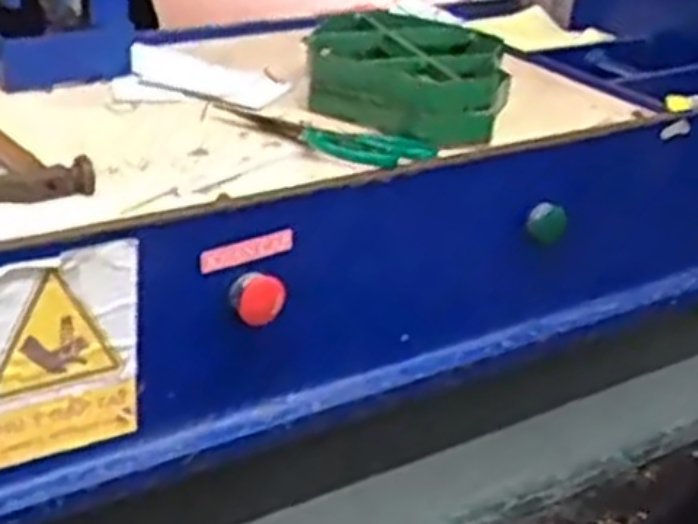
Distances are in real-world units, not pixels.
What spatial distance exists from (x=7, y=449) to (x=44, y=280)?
13.9 centimetres

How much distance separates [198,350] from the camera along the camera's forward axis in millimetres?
867

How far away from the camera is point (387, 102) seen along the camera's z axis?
3.388 ft

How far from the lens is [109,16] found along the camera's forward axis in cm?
106.0

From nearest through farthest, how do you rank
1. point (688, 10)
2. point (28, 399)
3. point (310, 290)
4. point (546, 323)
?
point (28, 399)
point (310, 290)
point (546, 323)
point (688, 10)

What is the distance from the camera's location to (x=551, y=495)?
3.487ft

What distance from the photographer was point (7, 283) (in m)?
0.74

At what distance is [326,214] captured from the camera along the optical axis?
34.76 inches

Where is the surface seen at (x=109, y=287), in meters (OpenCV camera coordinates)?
(-0.174, 0.019, 0.787)

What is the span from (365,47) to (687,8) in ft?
1.90

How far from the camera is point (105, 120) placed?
1.00 meters

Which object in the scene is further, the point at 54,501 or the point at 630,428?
the point at 630,428

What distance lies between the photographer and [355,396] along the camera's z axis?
0.97m

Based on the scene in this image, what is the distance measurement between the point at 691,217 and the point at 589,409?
0.25 meters

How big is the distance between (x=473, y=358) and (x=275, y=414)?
221 millimetres

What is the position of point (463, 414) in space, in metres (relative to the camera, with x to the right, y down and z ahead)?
(0.115, 0.153, 1.089)

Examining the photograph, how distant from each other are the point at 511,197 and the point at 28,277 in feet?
1.62

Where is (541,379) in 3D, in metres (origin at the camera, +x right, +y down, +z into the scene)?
(0.201, 0.122, 1.130)

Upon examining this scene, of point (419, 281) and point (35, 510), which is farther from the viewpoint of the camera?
point (419, 281)

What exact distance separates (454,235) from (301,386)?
0.686 feet

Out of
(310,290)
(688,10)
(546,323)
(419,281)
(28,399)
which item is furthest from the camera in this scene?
(688,10)

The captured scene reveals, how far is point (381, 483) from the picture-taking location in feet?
3.34

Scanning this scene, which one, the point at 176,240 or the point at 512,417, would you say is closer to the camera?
the point at 176,240
